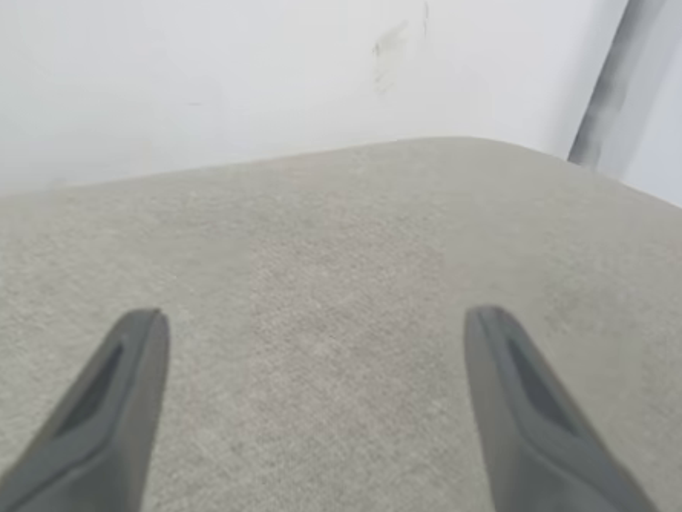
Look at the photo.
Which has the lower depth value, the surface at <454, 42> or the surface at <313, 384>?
The surface at <313, 384>
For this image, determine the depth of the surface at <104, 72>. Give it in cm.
55.7 cm
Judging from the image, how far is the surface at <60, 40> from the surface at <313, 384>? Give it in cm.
38.5 cm
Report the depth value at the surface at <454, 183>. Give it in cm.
45.8 cm
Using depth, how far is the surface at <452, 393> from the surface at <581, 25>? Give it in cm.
90.6 cm
